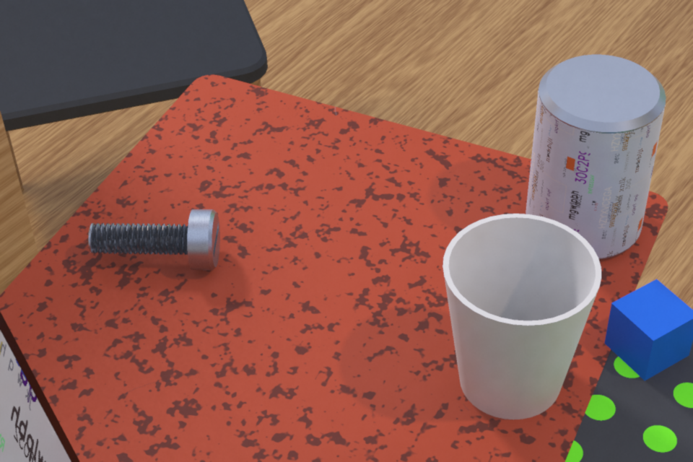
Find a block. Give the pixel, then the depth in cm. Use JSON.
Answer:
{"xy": [650, 329], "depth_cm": 69.9}

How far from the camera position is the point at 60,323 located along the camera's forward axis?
2.493 feet

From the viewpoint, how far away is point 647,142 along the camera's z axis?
0.729m

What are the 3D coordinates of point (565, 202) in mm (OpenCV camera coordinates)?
(132, -17, 758)

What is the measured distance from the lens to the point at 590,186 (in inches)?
29.23

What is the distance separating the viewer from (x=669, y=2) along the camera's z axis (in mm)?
2667

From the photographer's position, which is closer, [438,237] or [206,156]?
[438,237]

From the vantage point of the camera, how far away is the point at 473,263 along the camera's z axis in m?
0.694

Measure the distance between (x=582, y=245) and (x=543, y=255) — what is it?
0.031 m

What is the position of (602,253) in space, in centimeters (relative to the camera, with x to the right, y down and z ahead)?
(15.9, 1.4, 78.0)

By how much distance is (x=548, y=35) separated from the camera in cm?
259.0

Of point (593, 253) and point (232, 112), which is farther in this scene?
point (232, 112)

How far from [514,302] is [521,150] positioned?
163.1cm

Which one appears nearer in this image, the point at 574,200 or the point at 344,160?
the point at 574,200

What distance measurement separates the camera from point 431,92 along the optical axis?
2.457m

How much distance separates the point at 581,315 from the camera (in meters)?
0.640

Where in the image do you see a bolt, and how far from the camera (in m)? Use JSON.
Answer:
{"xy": [163, 239], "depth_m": 0.776}

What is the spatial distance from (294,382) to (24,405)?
184mm

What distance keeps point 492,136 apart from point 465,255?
5.552 ft
